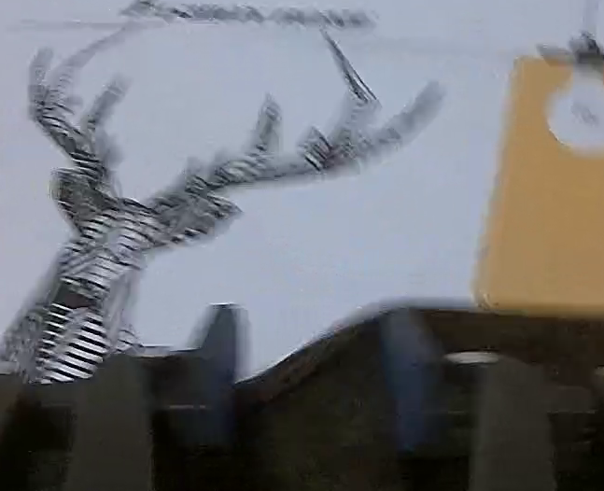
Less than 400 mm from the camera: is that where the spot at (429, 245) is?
Yes.

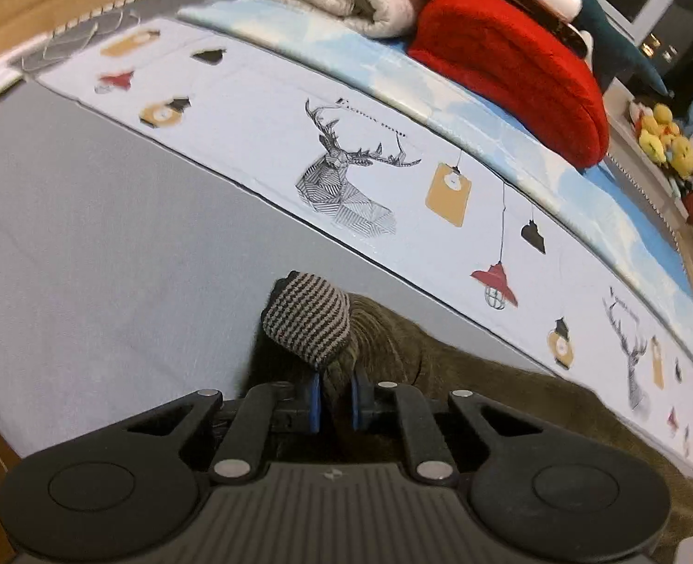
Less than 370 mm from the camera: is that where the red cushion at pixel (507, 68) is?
No.

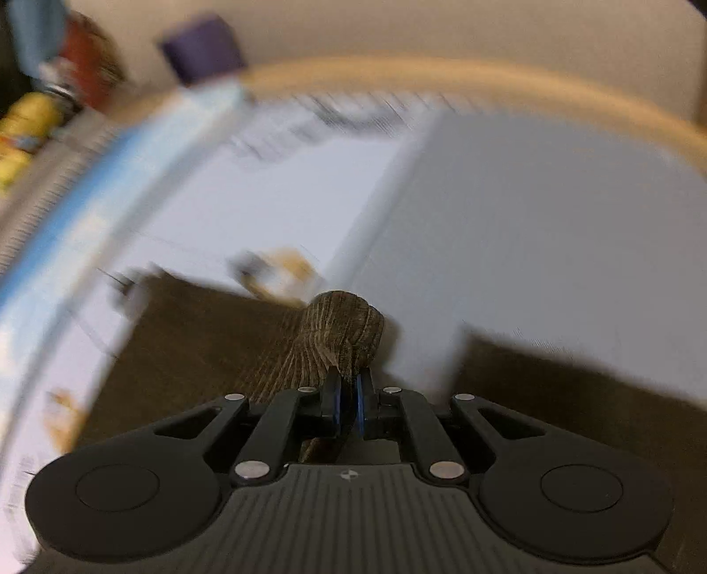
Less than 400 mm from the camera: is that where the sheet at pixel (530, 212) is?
Yes.

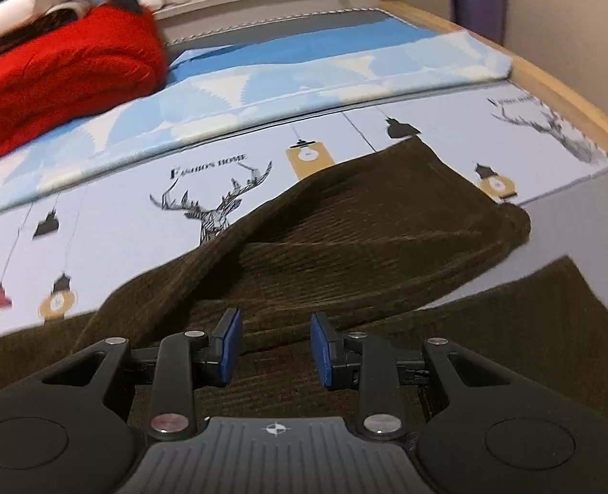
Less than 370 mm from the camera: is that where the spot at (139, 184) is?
No.

